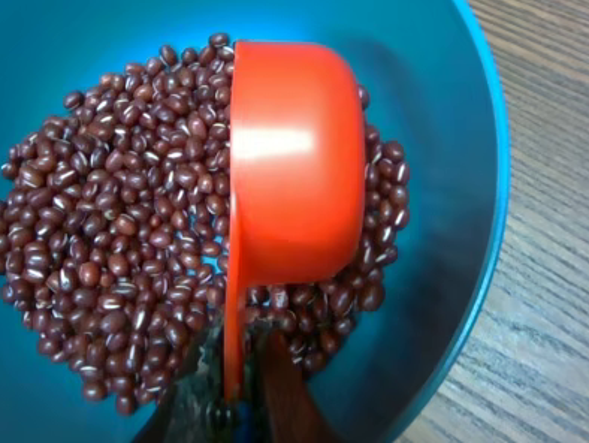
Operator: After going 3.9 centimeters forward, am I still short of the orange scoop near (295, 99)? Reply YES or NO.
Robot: NO
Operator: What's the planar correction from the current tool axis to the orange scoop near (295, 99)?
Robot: 1.0 centimeters right, 4.2 centimeters up
